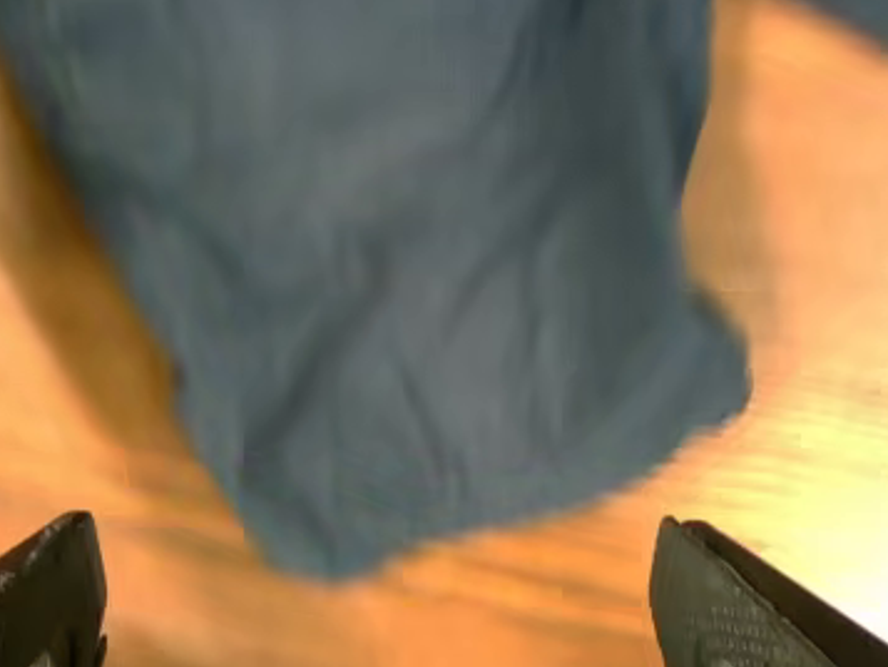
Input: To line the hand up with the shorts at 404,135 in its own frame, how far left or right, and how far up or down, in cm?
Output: 0.2cm to the right, 2.7cm down
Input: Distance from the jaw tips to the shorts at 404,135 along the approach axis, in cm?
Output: 27.2cm
